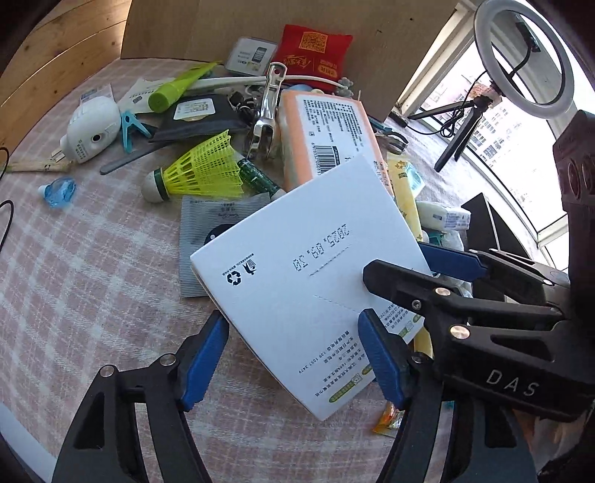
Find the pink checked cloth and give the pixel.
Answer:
(92, 278)

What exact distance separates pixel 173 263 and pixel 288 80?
0.891 feet

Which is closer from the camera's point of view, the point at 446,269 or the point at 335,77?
the point at 446,269

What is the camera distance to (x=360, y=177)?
0.394 ft

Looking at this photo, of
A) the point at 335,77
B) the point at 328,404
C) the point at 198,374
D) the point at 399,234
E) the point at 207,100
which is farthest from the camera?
the point at 335,77

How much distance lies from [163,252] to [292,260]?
0.104 meters

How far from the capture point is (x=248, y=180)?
0.629 ft

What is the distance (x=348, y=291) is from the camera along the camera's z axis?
11.0cm

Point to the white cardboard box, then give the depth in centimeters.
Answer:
[298,252], 10.6 centimeters

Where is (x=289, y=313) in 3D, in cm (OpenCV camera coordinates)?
(-0.2, 2.9, 10.2)

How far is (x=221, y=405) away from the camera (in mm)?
118

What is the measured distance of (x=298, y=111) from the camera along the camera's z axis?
16.8 cm

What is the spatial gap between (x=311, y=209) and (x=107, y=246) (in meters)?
0.156

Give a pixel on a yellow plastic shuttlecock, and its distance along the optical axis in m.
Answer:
(200,171), 0.152 m

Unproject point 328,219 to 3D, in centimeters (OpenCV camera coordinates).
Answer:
(1.7, -1.6, 11.2)

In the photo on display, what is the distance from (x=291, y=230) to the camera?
0.107 meters

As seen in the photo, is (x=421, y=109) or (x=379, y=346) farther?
(x=421, y=109)

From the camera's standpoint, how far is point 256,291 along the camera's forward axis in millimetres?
100

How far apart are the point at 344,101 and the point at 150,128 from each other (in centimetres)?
20.2

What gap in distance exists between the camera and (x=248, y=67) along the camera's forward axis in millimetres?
256
